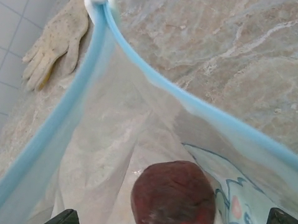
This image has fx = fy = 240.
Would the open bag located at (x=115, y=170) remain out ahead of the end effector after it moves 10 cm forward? Yes
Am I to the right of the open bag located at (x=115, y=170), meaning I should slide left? Yes
